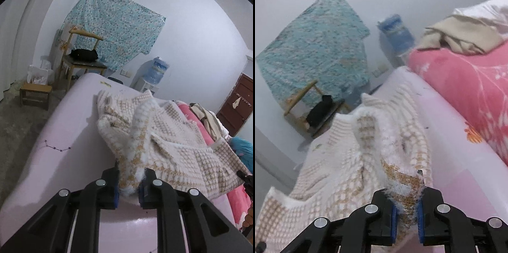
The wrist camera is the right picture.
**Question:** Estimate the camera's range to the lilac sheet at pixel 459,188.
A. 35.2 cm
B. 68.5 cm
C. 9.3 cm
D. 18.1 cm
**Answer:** D

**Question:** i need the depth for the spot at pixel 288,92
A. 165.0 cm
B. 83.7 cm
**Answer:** A

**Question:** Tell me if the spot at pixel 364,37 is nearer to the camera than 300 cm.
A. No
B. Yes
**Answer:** B

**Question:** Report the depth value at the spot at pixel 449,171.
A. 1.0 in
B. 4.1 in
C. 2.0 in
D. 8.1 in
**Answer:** D

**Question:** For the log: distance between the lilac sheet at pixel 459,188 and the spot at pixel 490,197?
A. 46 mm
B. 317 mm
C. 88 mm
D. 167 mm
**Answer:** A

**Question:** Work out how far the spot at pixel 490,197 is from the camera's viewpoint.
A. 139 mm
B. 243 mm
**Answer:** A

